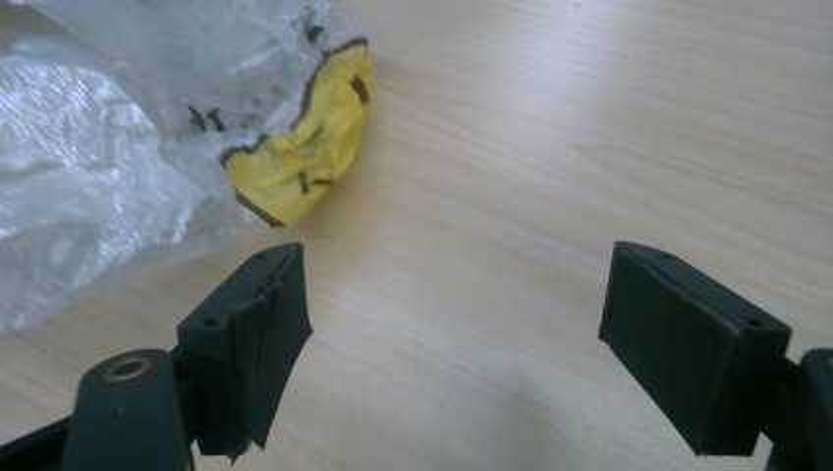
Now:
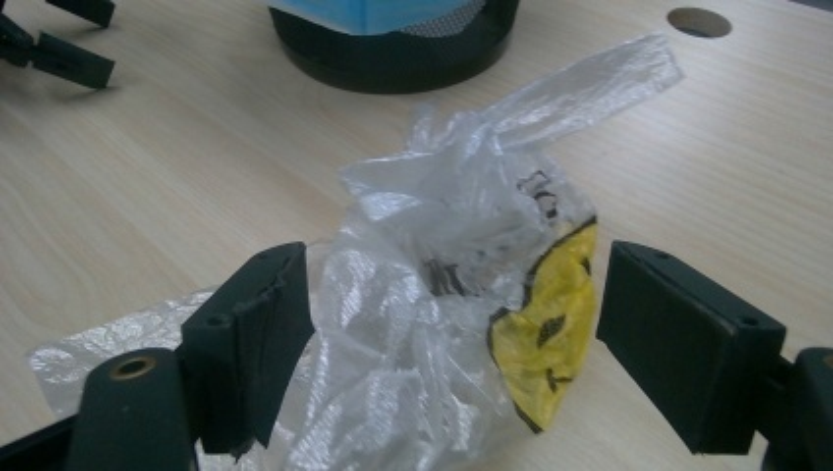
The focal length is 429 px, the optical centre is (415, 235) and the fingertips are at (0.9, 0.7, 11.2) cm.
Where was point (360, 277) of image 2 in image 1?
[26, 81]
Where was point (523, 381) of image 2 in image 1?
[272, 190]
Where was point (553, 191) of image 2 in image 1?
[320, 24]
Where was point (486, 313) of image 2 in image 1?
[241, 142]
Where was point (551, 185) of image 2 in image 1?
[316, 18]
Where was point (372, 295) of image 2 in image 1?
[40, 96]
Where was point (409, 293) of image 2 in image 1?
[97, 95]
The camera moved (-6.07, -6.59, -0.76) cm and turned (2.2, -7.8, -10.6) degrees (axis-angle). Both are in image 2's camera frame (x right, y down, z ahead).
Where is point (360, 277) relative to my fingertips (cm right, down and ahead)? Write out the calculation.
Same point in image 1: (26, 81)
Lens distortion: small
With the camera's turn undone = (26, 81) rotated by (-2.2, 7.8, 10.6) degrees = (154, 57)
Shift in y = 57 - 277 = -220 px
Pixels from centre = 57 - 235 = -178 px
Depth = (focal length · move down - pixels from centre · move ahead) / shift = (429 · (-6.59) - (-178) · (-0.76)) / (-220) = (-2827.11 - 135.28) / (-220) = -2962.39 / (-220) = 13.5 cm
Right of the camera = (x - centre x) · depth / focal length = (360 - 415) · 13.5 / 429 = -1.7 cm
Down from the camera = (y - centre y) · depth / focal length = (277 - 235) · 13.5 / 429 = 1.3 cm
Offset = (right, down, depth) - fingertips = (-1.7, 1.3, 13.5) - (0.9, 0.7, 11.2) = (-2.6, 0.6, 2.3) cm
Would the fingertips close on that exact spot? no
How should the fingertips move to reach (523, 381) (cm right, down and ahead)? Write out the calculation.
Same point in image 1: (272, 190)
Lens distortion: small
With the camera's turn undone = (272, 190) rotated by (-2.2, 7.8, 10.6) degrees = (343, 188)
Shift in y = 188 - 381 = -193 px
Pixels from centre = 188 - 235 = -47 px
Depth = (focal length · move down - pixels from centre · move ahead) / shift = (429 · (-6.59) - (-47) · (-0.76)) / (-193) = (-2827.11 - 35.72) / (-193) = -2862.83 / (-193) = 14.8 cm
Right of the camera = (x - centre x) · depth / focal length = (523 - 415) · 14.8 / 429 = 3.7 cm
Down from the camera = (y - centre y) · depth / focal length = (381 - 235) · 14.8 / 429 = 5.0 cm
Offset = (right, down, depth) - fingertips = (3.7, 5.0, 14.8) - (0.9, 0.7, 11.2) = (2.8, 4.3, 3.6) cm
Would the fingertips close on that exact spot? no
